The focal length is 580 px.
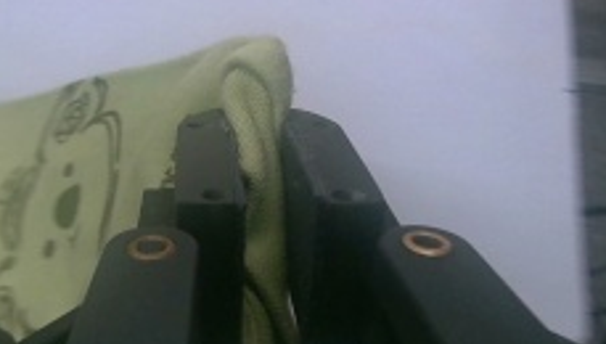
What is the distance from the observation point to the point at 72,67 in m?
0.31

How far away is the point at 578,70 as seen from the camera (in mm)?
1333

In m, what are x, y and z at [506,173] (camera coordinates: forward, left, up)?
(0.250, -0.081, -0.001)

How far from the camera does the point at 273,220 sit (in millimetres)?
96

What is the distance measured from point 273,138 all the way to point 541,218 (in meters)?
0.16

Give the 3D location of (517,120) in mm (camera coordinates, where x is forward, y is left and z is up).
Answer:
(269, -92, 23)

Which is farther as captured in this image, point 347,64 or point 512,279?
point 347,64

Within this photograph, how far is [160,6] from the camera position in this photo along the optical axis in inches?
13.71

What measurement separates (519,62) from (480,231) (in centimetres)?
10.6

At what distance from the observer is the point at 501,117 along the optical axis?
27.0 centimetres

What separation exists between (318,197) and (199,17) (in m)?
0.28

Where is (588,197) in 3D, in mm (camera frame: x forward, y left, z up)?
(1113, -500, -45)

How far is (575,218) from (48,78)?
26.1 cm

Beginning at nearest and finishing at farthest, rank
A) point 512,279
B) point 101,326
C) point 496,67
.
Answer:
point 101,326, point 512,279, point 496,67

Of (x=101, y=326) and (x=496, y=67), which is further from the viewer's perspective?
(x=496, y=67)

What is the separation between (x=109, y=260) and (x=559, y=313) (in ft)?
0.59

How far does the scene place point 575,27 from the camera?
1.44 meters

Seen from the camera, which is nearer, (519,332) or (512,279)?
(519,332)

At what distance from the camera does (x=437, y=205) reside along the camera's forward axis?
240 mm

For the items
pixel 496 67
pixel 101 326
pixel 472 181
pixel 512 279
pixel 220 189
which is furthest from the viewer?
pixel 496 67

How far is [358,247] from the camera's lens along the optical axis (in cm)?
8.3

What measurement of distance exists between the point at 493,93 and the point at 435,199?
0.07 metres

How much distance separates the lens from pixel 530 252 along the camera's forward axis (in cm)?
22.4
